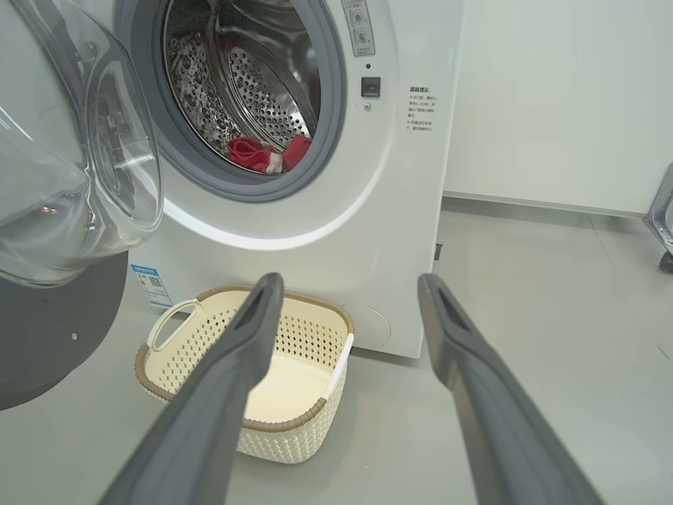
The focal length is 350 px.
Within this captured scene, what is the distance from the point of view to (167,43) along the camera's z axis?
49.2 centimetres

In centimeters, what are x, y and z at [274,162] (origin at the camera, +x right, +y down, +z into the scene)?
(-9.7, -14.0, 53.6)

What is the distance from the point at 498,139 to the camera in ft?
2.908

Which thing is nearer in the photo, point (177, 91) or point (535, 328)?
point (177, 91)

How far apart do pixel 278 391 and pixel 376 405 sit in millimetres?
158

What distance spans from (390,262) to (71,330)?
360mm

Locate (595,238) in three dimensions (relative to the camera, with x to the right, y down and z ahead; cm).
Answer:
(69.0, -3.6, 90.7)

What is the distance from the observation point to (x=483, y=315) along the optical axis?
2.275ft

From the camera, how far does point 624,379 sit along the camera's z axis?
562 millimetres

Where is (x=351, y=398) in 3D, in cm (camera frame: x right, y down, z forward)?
(2.4, 23.2, 54.8)

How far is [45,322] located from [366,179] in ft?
1.144

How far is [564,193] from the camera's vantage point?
0.916 meters

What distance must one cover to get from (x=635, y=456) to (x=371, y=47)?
632mm

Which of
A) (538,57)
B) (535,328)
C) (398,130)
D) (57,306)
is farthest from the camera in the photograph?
(538,57)

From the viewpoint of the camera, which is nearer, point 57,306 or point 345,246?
point 57,306

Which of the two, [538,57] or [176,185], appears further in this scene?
[538,57]

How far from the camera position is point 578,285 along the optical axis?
763 mm

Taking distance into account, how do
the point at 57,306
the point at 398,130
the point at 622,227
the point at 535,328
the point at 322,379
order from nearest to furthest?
the point at 57,306
the point at 398,130
the point at 322,379
the point at 535,328
the point at 622,227

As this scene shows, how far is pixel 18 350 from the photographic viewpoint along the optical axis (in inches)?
9.45

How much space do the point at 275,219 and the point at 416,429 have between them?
37.1 centimetres

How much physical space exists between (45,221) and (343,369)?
1.111 feet

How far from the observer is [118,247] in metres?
0.288

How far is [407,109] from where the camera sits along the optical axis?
0.360 meters
